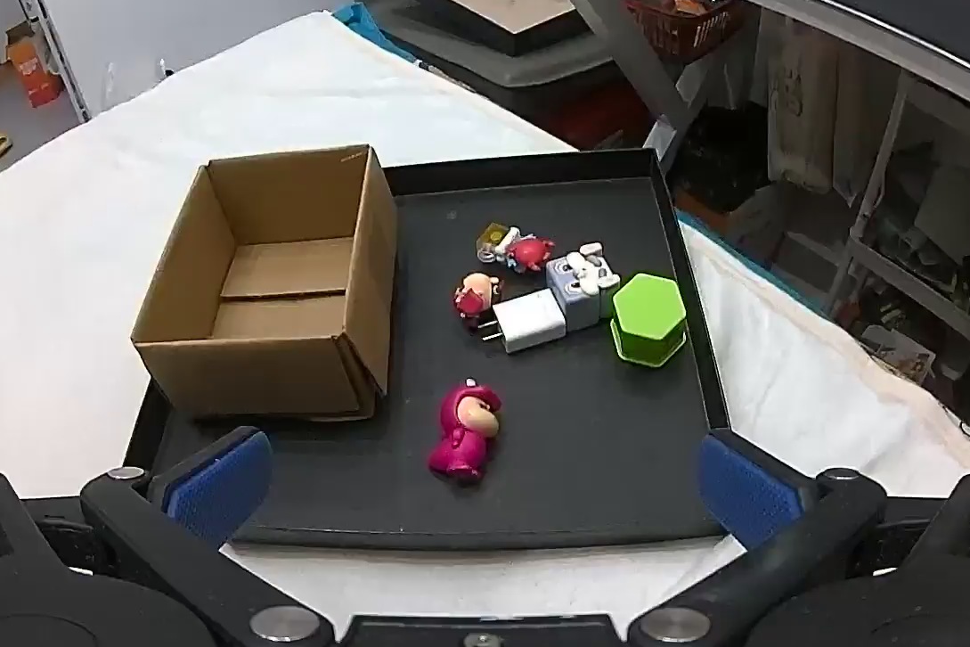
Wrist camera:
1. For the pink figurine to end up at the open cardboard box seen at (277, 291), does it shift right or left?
left
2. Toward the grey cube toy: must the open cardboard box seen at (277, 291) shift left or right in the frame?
right
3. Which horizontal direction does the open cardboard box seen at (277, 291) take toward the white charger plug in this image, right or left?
right
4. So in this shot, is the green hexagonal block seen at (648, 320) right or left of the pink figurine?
right
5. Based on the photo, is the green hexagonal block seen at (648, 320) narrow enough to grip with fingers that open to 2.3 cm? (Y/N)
N
